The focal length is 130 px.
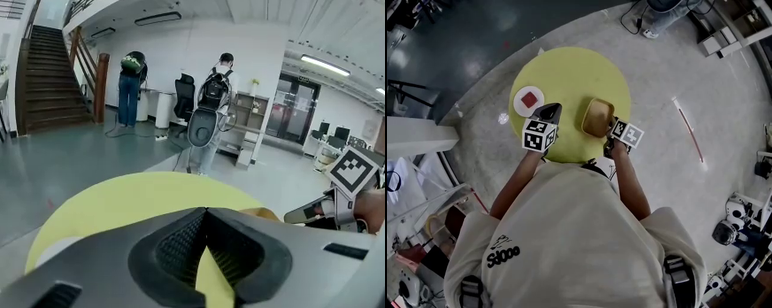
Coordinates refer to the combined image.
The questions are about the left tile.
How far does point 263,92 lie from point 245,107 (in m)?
0.43

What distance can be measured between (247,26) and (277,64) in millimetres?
975

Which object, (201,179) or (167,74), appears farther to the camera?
(167,74)

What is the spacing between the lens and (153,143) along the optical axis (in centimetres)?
184.1

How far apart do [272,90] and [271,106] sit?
0.32 m

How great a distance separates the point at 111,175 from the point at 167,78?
2518mm

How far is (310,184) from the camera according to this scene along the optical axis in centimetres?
197.7

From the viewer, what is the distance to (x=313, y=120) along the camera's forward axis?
326.1 cm

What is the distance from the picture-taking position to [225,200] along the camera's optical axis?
404 mm

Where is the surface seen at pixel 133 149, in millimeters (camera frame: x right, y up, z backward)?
(-721, 52, -1577)

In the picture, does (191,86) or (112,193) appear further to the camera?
(191,86)

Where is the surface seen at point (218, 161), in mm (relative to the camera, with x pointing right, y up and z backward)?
(459, -140, -2372)

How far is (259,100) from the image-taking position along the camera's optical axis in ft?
6.65

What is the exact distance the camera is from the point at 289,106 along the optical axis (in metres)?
3.54

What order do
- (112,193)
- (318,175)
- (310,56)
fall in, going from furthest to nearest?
(318,175) → (310,56) → (112,193)

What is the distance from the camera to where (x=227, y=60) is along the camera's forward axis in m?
1.39

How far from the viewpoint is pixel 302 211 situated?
18.2 centimetres

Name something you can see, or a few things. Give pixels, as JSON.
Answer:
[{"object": "staircase", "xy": [47, 88]}]
